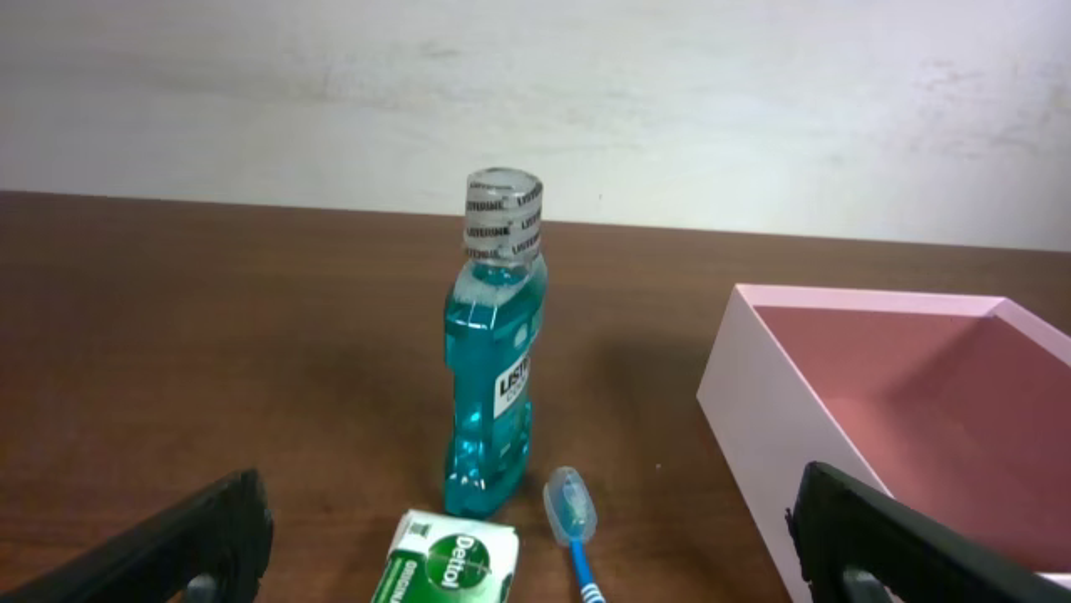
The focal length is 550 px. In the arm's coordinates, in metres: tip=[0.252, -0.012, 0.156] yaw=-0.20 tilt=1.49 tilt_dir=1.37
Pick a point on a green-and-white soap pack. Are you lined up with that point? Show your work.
Green-and-white soap pack: at (452, 558)
Going straight down, the gripper lands: below the picture
Gap right in the picture ≈ -0.022 m
Gap up in the picture ≈ 0.076 m
Picture right, in the arm's axes = (cos(yaw), sin(yaw)) = (cos(-0.20), sin(-0.20)) = (0.980, -0.199)
Picture up, in the arm's axes = (-sin(yaw), cos(yaw)) = (0.199, 0.980)
Move = gap right · picture right + gap up · picture up = -0.022 · (0.980, -0.199) + 0.076 · (0.199, 0.980) = (-0.006, 0.079) m
New position = tip + move = (0.252, -0.012) + (-0.006, 0.079) = (0.246, 0.067) m
Distance to move = √((-0.006)² + 0.079²) = 0.079 m
Lined up (within 0.02 m)? 0.079 ≥ 0.02, so no
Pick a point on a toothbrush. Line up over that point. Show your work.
Toothbrush: at (566, 499)
Going straight down, the gripper lands: below the picture
Gap right in the picture ≈ 0.029 m
Gap up in the picture ≈ 0.121 m
Picture right, in the arm's axes = (cos(yaw), sin(yaw)) = (cos(-0.20), sin(-0.20)) = (0.980, -0.199)
Picture up, in the arm's axes = (-sin(yaw), cos(yaw)) = (0.199, 0.980)
Move = gap right · picture right + gap up · picture up = 0.029 · (0.980, -0.199) + 0.121 · (0.199, 0.980) = (0.052, 0.113) m
New position = tip + move = (0.252, -0.012) + (0.052, 0.113) = (0.304, 0.101) m
Distance to move = √(0.052² + 0.113²) = 0.124 m
Lined up to begin with (within 0.02 m)? 0.124 ≥ 0.02, so no
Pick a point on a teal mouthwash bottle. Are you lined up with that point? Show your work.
Teal mouthwash bottle: at (492, 312)
Going straight down, the gripper lands: below the picture
Gap right in the picture ≈ -0.014 m
Gap up in the picture ≈ 0.122 m
Picture right, in the arm's axes = (cos(yaw), sin(yaw)) = (cos(-0.20), sin(-0.20)) = (0.980, -0.199)
Picture up, in the arm's axes = (-sin(yaw), cos(yaw)) = (0.199, 0.980)
Move = gap right · picture right + gap up · picture up = -0.014 · (0.980, -0.199) + 0.122 · (0.199, 0.980) = (0.011, 0.122) m
New position = tip + move = (0.252, -0.012) + (0.011, 0.122) = (0.263, 0.110) m
Distance to move = √(0.011² + 0.122²) = 0.122 m
Lined up (within 0.02 m)? 0.122 ≥ 0.02, so no
